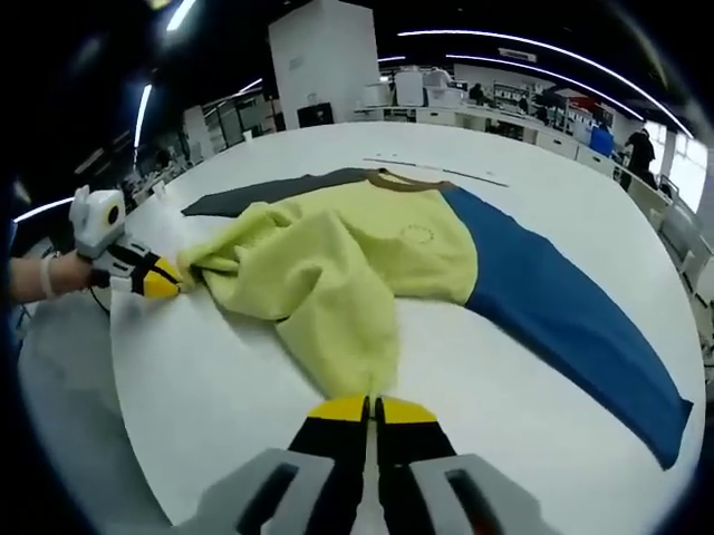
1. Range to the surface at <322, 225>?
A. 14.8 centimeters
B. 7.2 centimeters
A
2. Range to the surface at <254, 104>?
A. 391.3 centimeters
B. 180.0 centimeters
A
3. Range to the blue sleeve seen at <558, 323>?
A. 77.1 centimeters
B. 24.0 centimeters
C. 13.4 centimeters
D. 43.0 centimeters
C
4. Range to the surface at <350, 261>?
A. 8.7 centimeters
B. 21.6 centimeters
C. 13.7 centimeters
C
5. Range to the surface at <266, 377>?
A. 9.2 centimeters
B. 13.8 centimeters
B
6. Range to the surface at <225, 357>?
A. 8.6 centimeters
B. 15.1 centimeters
B
